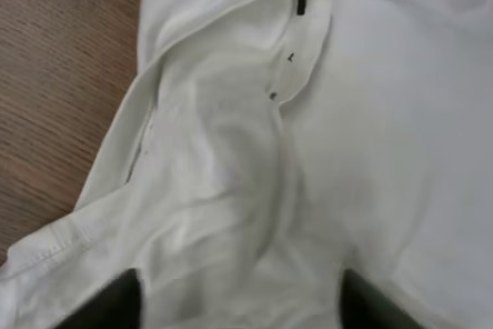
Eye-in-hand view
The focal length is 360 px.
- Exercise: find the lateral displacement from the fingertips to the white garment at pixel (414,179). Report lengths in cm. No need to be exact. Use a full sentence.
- Measured sideways from the fingers, the position of the white garment at pixel (414,179) is 10 cm right.
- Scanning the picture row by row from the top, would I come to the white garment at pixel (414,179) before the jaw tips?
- Yes.
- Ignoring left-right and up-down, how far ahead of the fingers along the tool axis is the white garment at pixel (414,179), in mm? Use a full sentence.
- Looking down the gripper's axis, the fingertips are behind the white garment at pixel (414,179) by 112 mm.
